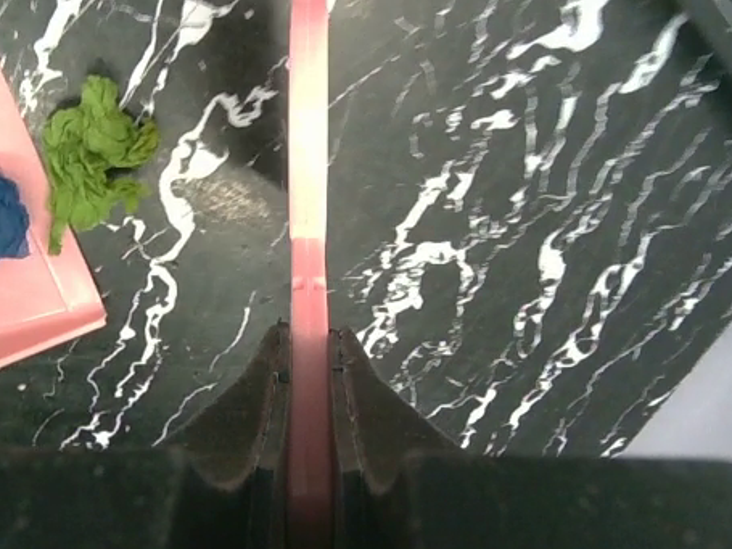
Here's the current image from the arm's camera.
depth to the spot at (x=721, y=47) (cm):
32.7
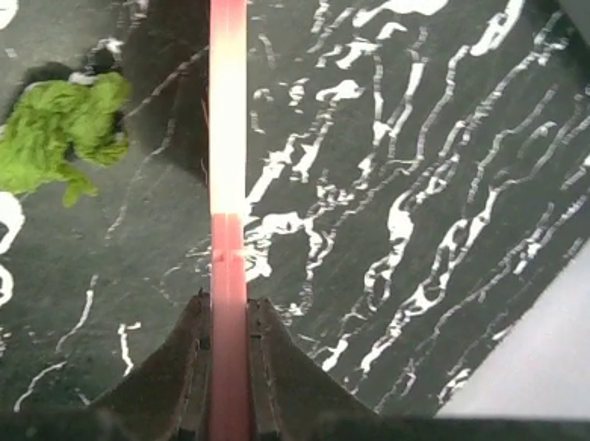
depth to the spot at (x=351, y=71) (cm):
28.9
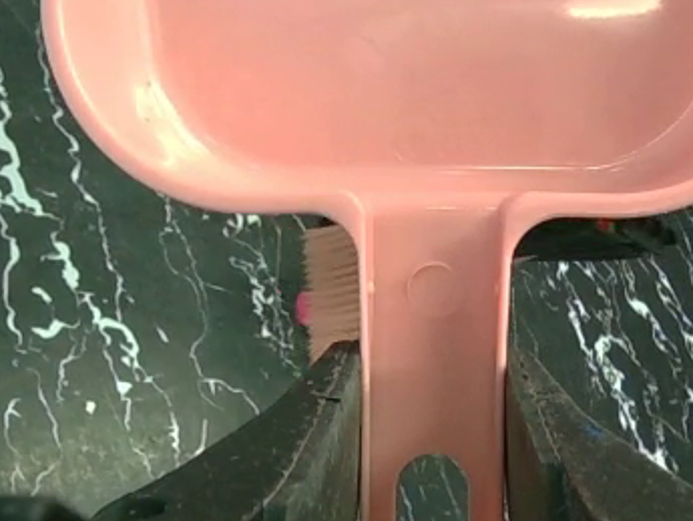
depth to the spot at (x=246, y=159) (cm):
16.1
